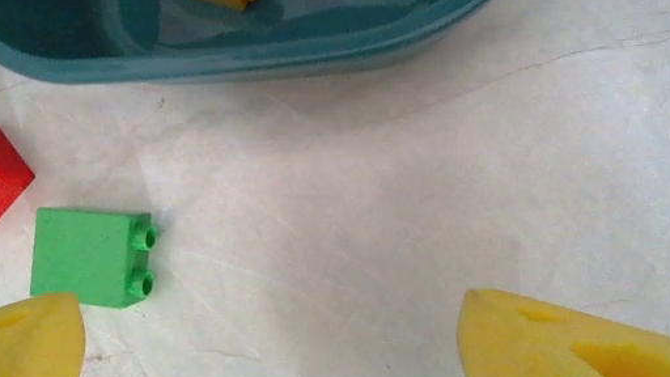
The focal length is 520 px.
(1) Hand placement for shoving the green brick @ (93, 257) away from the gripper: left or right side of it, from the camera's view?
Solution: right
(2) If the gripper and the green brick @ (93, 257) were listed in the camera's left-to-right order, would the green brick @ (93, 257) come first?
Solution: yes
